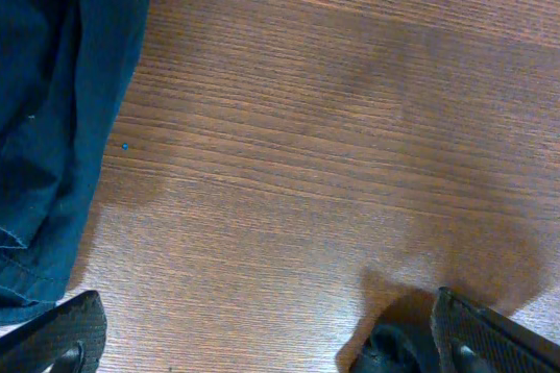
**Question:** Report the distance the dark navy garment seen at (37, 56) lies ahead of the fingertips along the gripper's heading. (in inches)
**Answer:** 2.9

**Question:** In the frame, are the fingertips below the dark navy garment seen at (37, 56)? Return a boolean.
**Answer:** True

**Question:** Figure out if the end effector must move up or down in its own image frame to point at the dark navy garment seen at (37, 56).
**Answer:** up

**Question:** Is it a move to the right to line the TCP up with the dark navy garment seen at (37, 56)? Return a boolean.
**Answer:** False

